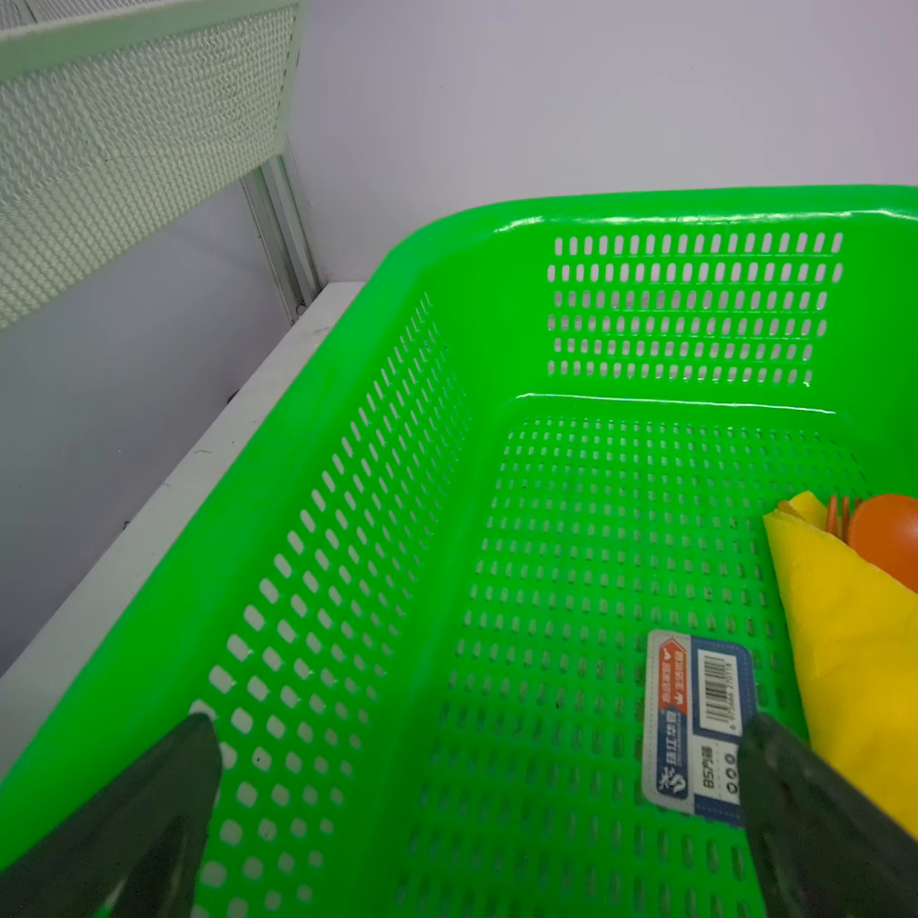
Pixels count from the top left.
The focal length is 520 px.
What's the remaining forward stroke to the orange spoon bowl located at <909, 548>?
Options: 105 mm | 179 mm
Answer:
105 mm
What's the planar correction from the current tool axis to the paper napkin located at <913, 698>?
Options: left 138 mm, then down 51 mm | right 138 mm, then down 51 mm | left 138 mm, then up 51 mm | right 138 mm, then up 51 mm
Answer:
right 138 mm, then down 51 mm
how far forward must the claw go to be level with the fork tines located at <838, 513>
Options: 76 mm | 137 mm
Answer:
137 mm
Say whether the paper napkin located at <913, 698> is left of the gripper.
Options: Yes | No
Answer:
No
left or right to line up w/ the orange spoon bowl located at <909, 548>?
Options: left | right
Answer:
right
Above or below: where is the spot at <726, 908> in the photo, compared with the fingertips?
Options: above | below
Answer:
below
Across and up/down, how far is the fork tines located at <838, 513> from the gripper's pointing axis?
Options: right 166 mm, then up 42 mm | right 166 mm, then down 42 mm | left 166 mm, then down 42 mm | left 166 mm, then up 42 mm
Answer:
right 166 mm, then down 42 mm
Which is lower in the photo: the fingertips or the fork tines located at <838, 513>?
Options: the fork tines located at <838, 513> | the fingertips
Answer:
the fingertips
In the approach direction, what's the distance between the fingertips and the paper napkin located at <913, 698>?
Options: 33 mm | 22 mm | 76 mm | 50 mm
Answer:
50 mm
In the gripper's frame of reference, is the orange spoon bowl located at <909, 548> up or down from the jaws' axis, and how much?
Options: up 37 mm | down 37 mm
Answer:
down 37 mm
